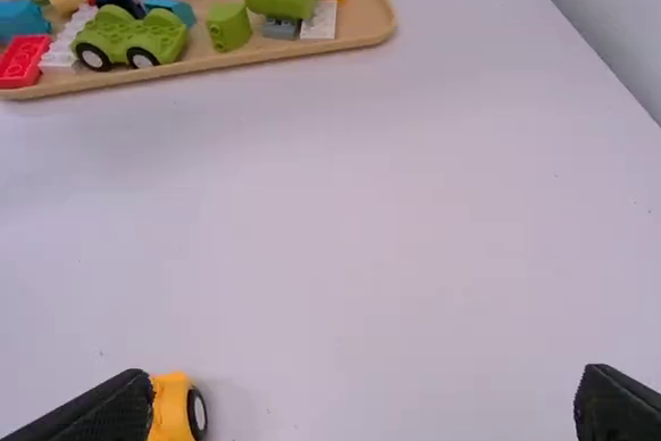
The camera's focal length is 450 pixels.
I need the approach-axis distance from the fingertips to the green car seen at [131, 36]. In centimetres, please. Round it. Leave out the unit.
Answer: 36
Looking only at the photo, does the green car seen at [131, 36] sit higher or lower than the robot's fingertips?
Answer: higher
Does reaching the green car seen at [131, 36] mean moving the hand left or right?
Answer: left
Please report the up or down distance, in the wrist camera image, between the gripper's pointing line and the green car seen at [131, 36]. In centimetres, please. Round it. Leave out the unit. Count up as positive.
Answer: 6
